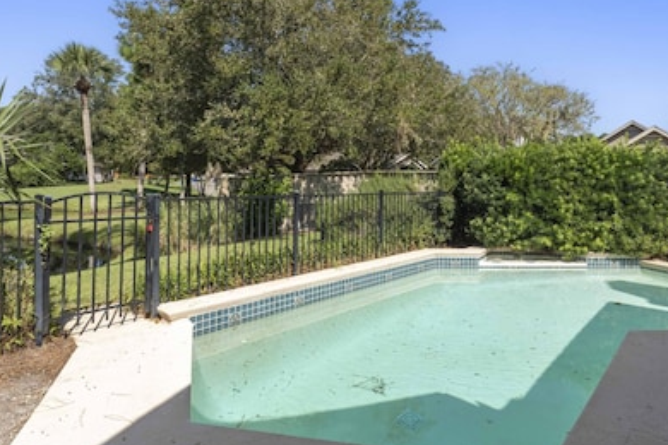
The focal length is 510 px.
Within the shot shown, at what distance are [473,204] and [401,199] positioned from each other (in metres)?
1.54

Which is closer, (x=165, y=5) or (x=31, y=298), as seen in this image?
(x=31, y=298)

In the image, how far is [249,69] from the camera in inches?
430

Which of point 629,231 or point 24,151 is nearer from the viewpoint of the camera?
point 24,151

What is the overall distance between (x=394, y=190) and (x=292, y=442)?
7.35m

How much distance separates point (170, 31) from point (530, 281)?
9168mm

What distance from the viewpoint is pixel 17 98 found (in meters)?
4.58

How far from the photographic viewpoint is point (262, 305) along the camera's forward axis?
6.44 m

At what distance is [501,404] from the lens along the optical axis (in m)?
4.02

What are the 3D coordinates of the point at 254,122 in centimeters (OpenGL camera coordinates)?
(-168, 218, -1084)

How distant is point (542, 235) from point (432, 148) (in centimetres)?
859

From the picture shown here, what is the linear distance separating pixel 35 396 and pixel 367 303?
448cm

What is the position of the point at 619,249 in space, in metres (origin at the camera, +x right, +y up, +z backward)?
(5.07, -0.45, -8.77)

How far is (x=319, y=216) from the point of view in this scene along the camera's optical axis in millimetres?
8524

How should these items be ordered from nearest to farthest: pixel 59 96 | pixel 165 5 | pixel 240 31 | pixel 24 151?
pixel 24 151 → pixel 240 31 → pixel 165 5 → pixel 59 96

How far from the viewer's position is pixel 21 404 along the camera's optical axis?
3.54 meters

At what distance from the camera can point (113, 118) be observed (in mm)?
14357

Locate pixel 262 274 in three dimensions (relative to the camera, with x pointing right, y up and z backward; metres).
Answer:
(-0.96, -0.69, -7.17)

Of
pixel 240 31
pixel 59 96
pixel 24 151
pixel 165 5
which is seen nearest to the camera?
pixel 24 151

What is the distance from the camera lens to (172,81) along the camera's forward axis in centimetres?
1155

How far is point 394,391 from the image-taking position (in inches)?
173

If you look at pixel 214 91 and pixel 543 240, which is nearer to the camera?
pixel 543 240

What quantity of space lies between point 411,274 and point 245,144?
4591mm
